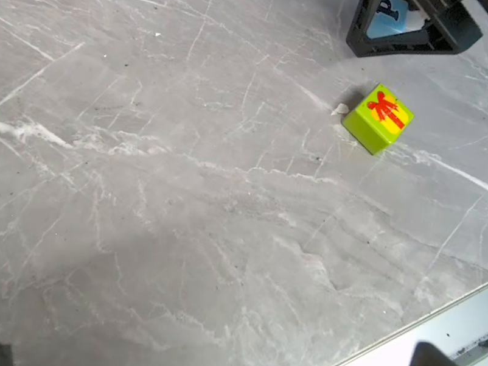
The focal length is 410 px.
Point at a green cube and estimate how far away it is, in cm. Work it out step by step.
Position in the image: (378, 120)
Opposite edges: (358, 140), (398, 100)
Apparent size = √((398 − 358)² + (140 − 100)²) = 57 px
True size ≈ 3.4 cm
Distance from the camera = focal length × true size / apparent size = 410 × 3.4 / 57 = 24.5 cm
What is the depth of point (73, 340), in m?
0.193
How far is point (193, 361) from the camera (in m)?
0.199
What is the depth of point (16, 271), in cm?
19.9
